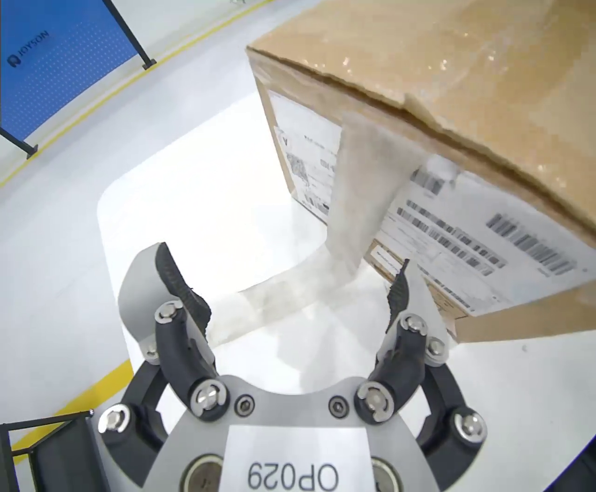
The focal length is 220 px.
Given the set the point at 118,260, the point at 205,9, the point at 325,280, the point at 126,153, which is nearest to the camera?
the point at 325,280

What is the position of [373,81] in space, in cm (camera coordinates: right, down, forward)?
(4.0, -8.1, 10.2)

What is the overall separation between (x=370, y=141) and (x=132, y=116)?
89.47 inches

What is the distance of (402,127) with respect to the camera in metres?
0.098

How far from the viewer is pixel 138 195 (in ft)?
1.148

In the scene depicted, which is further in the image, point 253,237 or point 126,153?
point 126,153

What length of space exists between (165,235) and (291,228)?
17.9 cm

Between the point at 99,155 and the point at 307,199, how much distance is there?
6.737ft

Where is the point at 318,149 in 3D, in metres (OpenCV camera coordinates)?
(0.021, -0.074, 0.161)

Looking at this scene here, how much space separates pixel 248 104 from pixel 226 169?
144 millimetres

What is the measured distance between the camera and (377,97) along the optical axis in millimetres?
100

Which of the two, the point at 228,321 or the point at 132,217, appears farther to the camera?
the point at 132,217

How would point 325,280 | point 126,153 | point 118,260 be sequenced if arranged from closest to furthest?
point 325,280
point 118,260
point 126,153

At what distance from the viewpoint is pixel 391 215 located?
0.483 feet

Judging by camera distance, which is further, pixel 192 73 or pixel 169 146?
pixel 192 73

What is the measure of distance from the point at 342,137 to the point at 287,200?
16.6cm

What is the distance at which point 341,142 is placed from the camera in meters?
0.131

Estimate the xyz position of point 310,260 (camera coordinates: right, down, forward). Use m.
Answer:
(0.024, 0.009, 0.249)

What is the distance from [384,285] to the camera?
228 mm

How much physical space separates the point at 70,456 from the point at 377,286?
1.396 m

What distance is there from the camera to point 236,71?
163.5cm

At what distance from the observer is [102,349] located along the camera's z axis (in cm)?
96.1

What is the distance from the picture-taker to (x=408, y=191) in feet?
0.393
